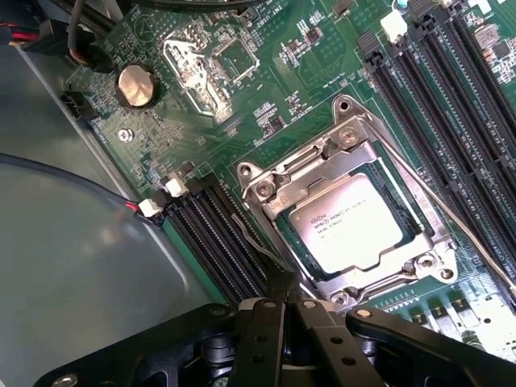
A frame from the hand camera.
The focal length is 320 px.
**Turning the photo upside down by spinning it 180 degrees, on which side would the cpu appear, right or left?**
Left.

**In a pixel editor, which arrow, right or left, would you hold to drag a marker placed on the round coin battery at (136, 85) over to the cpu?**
Right.

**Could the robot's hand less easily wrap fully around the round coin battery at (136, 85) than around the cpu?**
No.

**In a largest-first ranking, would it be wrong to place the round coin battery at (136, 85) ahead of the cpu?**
Yes.

